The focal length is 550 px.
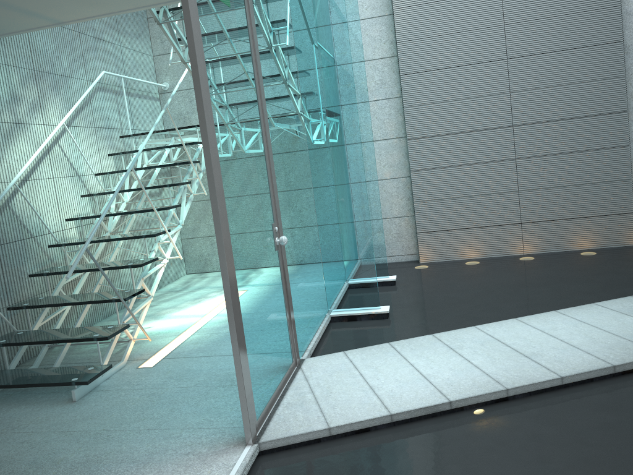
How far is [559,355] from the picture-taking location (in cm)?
270

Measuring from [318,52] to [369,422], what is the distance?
8.08 feet

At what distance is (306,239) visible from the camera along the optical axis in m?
3.54

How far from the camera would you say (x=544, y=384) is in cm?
245

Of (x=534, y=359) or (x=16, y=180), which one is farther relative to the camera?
(x=16, y=180)

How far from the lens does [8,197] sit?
3695 mm

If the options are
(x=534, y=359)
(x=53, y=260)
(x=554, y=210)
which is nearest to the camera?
(x=534, y=359)

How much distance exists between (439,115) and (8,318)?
3.98 metres

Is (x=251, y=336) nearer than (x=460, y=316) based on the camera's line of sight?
Yes

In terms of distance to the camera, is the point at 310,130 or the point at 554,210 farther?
the point at 554,210

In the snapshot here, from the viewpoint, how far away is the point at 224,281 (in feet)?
7.01

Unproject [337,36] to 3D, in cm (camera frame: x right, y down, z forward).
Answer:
(14, -123, 370)

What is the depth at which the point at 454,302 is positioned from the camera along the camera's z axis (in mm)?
4019

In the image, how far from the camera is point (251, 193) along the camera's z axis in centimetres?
255

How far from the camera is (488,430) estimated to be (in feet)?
7.24

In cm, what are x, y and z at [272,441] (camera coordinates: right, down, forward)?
(-18, 91, 223)

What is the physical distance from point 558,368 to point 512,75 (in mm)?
3347

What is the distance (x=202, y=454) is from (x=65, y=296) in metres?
1.87

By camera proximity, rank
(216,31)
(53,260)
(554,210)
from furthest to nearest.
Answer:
(554,210), (53,260), (216,31)

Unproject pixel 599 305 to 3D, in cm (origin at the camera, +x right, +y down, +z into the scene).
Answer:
(174, 53, 338)

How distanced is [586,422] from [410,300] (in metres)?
2.07

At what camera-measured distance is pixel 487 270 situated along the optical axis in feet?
16.0

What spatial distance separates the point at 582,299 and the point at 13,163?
400 cm
